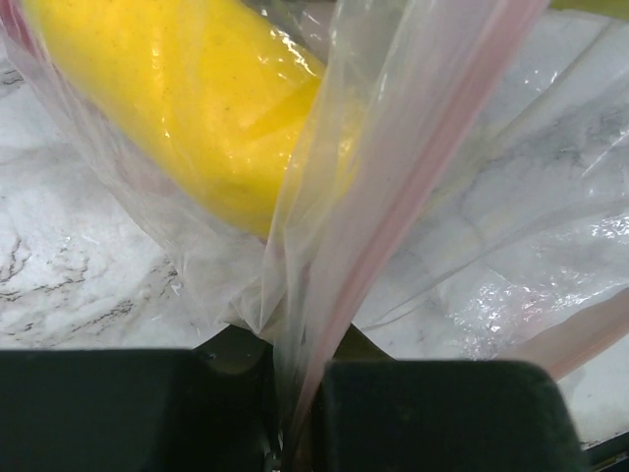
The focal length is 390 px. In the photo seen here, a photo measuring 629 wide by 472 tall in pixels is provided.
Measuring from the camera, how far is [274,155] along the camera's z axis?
4.20 inches

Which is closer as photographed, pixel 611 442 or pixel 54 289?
pixel 54 289

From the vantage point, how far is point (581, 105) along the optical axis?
25.1 centimetres

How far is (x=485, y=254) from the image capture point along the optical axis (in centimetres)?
23.7

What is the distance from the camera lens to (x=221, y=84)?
0.11 metres

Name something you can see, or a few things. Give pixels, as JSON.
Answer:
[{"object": "pink zipper strip", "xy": [393, 216]}]

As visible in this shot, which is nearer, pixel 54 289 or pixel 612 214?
pixel 54 289

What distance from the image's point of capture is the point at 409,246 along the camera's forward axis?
0.747 feet

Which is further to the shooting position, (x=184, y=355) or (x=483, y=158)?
(x=483, y=158)

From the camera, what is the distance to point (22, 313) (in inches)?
7.42

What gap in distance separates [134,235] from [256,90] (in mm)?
123

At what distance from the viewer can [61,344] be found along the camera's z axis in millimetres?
192

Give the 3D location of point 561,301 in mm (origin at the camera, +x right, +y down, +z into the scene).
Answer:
(159, 39, 247)

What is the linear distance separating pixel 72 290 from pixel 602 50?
35.5 cm

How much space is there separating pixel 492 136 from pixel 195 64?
0.634 ft

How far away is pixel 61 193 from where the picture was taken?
0.19 metres

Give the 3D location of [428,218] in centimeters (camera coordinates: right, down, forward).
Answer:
(6.7, -1.3, 23.0)

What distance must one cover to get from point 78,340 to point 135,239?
5.8 centimetres
